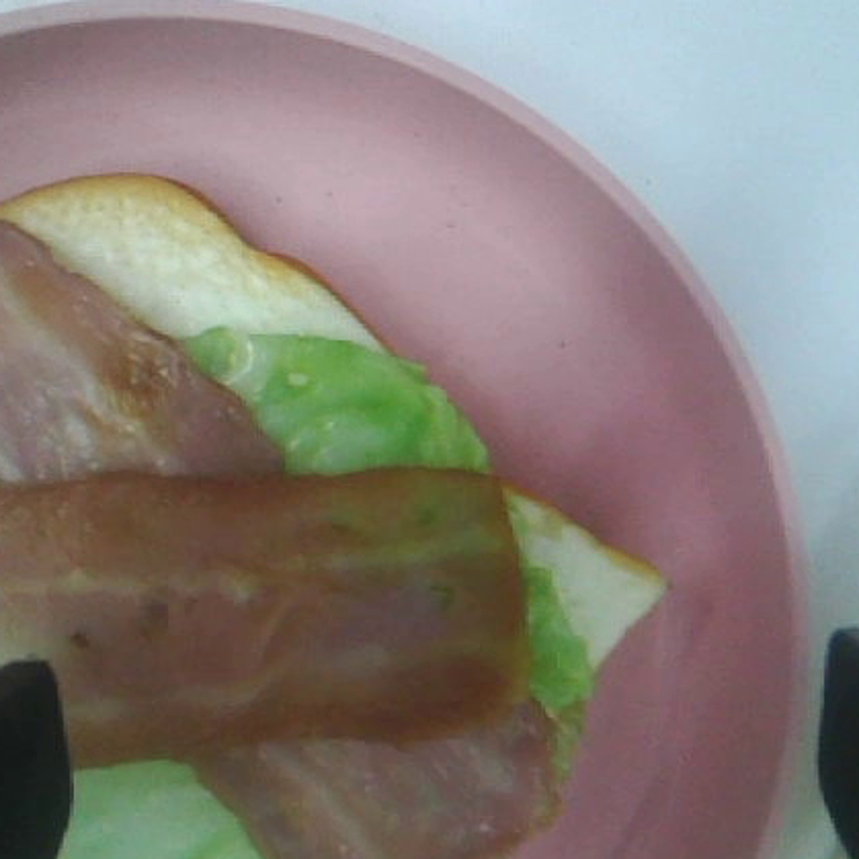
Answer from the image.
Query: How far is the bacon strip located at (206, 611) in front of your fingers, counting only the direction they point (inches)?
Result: 1.5
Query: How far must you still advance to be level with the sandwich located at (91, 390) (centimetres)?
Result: 4.9
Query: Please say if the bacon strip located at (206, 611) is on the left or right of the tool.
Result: left
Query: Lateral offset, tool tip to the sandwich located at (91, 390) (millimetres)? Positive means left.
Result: +51
